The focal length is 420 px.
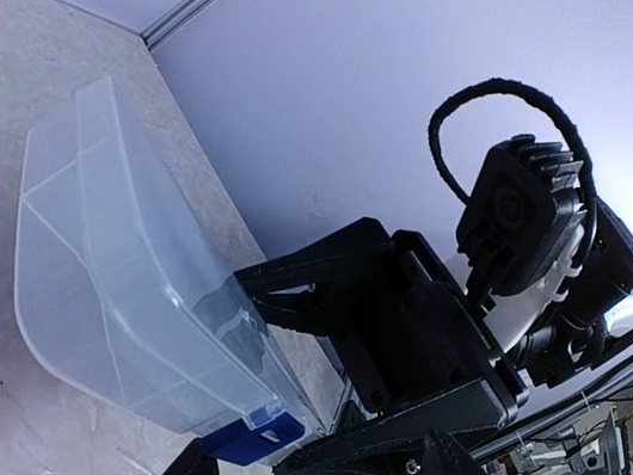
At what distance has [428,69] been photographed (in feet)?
2.13

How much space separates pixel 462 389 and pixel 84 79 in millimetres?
514

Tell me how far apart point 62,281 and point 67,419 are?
24.1 centimetres

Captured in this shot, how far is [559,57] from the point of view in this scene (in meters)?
0.60

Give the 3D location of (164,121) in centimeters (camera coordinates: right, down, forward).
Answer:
(-22.6, -17.4, 58.6)

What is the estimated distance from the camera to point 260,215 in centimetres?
74.3

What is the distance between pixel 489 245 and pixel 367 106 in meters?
0.58

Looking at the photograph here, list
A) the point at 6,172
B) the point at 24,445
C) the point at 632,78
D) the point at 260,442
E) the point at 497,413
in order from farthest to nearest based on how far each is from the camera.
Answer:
the point at 632,78 → the point at 6,172 → the point at 24,445 → the point at 497,413 → the point at 260,442

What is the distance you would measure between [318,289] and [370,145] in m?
0.53

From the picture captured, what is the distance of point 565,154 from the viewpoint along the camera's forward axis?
12.0 cm

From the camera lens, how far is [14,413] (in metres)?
0.19

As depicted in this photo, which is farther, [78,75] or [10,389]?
[78,75]

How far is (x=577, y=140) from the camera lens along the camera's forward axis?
0.419 ft

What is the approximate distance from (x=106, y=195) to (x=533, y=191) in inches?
4.49

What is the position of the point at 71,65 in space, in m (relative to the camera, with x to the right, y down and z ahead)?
(-0.297, -0.210, 0.423)

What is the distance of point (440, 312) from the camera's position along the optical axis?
0.548ft

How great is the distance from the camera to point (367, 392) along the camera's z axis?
193 millimetres

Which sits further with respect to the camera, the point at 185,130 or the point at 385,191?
the point at 385,191

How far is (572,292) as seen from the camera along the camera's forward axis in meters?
0.20

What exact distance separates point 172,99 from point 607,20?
78.3cm

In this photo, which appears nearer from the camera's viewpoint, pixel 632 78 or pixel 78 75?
pixel 78 75

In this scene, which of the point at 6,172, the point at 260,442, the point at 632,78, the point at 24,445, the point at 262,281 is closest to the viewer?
the point at 260,442

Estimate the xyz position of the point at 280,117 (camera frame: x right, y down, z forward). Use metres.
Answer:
(-0.063, -0.208, 0.712)
